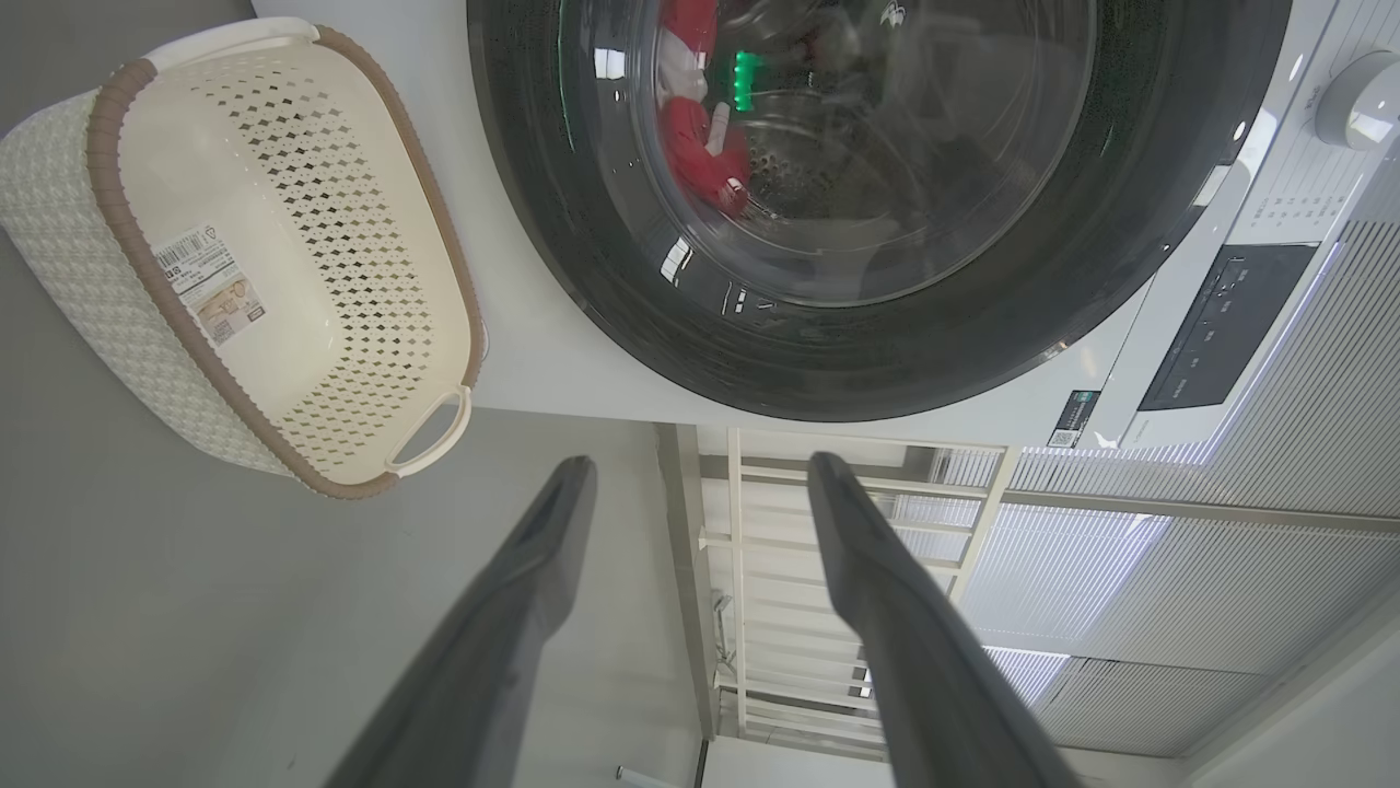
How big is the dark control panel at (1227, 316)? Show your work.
Real size ≈ 14.7 cm
Endpoints: (1173, 409), (1271, 244)
Size in the image = √((1271 - 1173)² + (409 - 244)²) = 192 px
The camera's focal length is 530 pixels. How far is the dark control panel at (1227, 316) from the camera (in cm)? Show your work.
Depth = focal length · real size / size in the image = 530 · 14.7 / 192 = 40.6 cm
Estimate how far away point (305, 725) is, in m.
0.504
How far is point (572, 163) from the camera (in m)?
0.389
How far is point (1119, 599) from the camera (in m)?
1.863
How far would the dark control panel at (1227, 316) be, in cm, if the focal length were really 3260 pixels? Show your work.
Depth = focal length · real size / size in the image = 3260 · 14.7 / 192 = 249.6 cm
